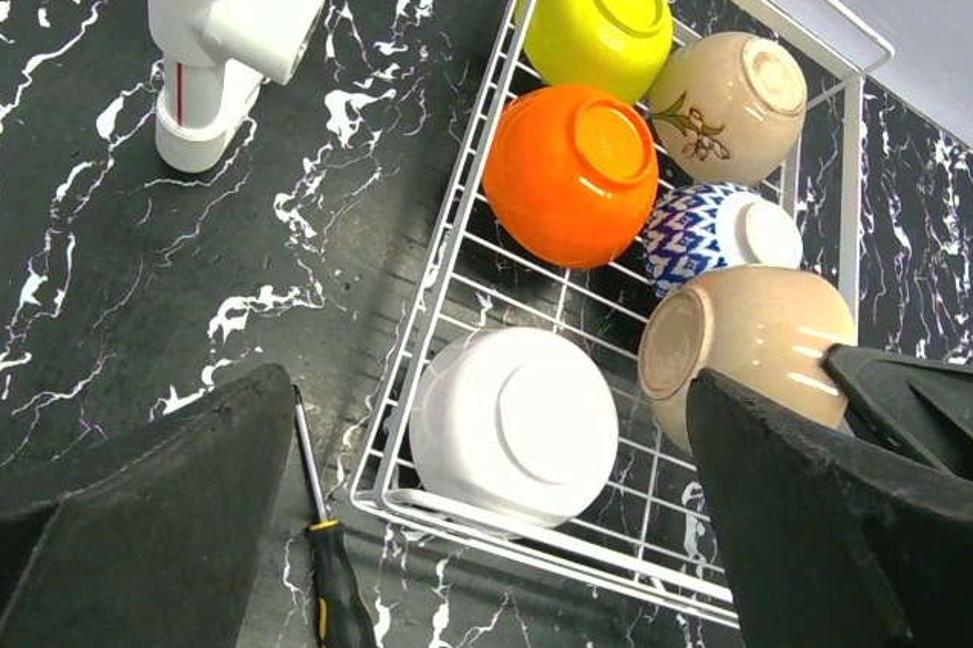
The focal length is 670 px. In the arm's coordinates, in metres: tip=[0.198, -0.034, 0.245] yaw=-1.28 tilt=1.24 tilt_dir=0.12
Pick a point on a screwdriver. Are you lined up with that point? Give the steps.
Screwdriver: at (339, 621)
Spot straight below the gripper: (298, 462)
Offset right in the picture: about 0.022 m
Offset up in the picture: about -0.076 m
Picture right, in the arm's axes = (cos(yaw), sin(yaw)) = (cos(-1.28), sin(-1.28)) = (0.287, -0.958)
Picture up, in the arm's axes = (-sin(yaw), cos(yaw)) = (0.958, 0.287)
Move = offset right * picture right + offset up * picture up = 0.022 * (0.287, -0.958) + (-0.076) * (0.958, 0.287) = (-0.066, -0.043) m
Goal = tip + move = (0.198, -0.034) + (-0.066, -0.043) = (0.132, -0.077) m
Length of the move = sqrt((-0.066)^2 + (-0.043)^2) = 0.079 m
Lined up (within 0.02 m)? 0.079 >= 0.02, so no
